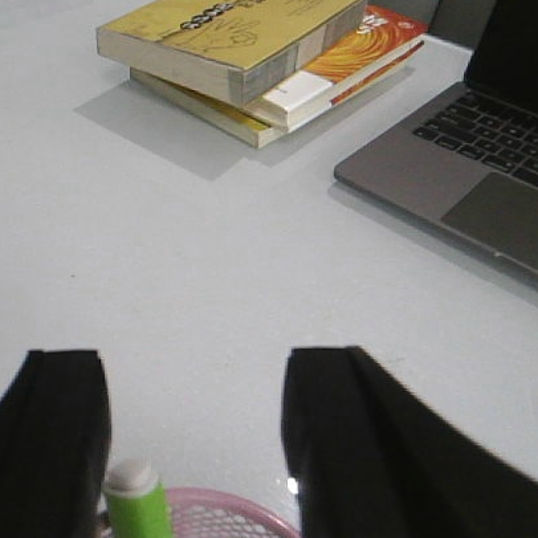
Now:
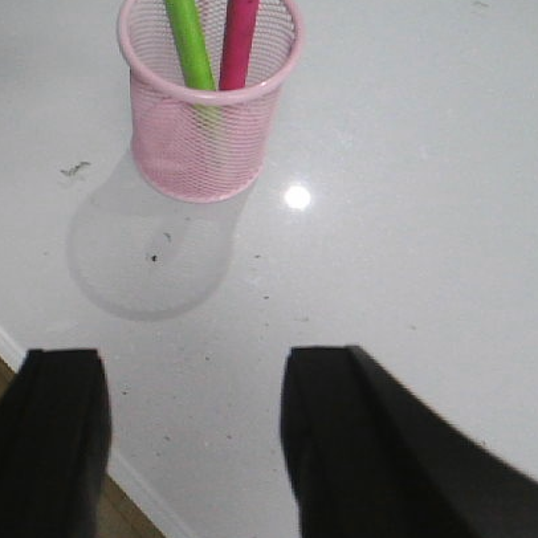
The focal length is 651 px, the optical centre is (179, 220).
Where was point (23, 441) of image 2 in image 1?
on the gripper
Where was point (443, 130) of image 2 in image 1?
out of view
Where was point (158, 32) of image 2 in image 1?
out of view
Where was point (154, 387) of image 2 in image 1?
out of view
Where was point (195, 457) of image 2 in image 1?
out of view
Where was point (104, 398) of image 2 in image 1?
on the gripper
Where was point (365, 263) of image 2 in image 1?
out of view
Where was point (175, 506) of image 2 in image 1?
out of view
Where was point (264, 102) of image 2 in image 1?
out of view
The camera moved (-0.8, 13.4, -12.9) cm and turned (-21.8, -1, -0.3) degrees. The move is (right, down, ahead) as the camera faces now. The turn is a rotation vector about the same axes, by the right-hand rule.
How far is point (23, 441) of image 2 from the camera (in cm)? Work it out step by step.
Match in image 1: it moves with the camera, so can't triangulate
Depth by eye: about 9.0 cm
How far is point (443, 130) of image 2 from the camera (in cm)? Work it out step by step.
Match in image 1: out of view, so can't triangulate
Depth by eye: about 40.7 cm
